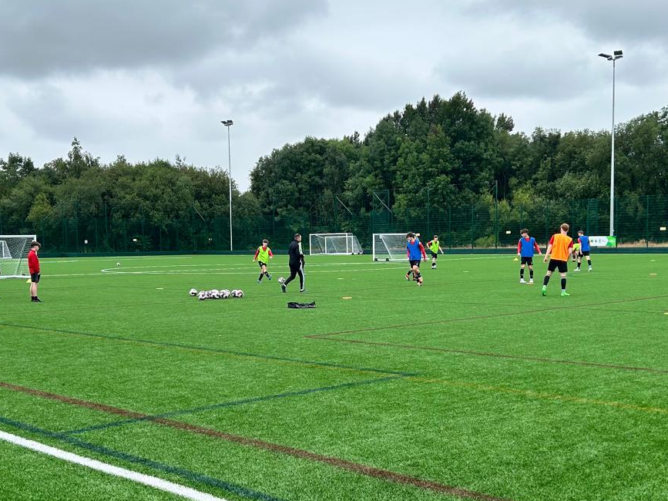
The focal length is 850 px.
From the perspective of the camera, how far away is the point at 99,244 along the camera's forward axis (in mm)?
76572

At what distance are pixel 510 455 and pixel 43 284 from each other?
28.5 meters

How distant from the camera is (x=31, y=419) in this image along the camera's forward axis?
7.56 m

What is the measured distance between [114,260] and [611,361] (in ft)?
180

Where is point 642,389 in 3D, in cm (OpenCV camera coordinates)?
(324, 148, 915)

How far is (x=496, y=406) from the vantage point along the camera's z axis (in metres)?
8.24

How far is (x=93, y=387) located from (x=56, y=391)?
16.7 inches

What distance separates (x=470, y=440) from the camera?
685 cm

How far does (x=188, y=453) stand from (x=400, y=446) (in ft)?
5.43

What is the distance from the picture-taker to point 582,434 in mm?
7111

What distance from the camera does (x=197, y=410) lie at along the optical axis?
799 cm

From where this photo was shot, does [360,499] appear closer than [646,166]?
Yes

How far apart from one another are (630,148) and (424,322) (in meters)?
71.2

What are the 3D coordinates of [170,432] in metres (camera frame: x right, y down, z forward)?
(-1.39, 1.55, 7.06)

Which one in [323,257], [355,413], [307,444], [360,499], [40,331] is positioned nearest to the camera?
[360,499]

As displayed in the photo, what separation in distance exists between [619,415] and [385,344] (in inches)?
212

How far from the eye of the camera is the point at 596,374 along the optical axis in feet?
33.3

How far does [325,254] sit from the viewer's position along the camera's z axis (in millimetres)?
69385

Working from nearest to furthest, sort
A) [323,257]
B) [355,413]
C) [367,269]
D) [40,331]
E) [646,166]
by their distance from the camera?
1. [355,413]
2. [40,331]
3. [367,269]
4. [323,257]
5. [646,166]

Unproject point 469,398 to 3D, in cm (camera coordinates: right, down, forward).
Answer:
(136, 151, 864)

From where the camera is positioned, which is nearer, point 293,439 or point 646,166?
point 293,439

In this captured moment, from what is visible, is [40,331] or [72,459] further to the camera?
[40,331]

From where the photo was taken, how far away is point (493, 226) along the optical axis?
66821 mm
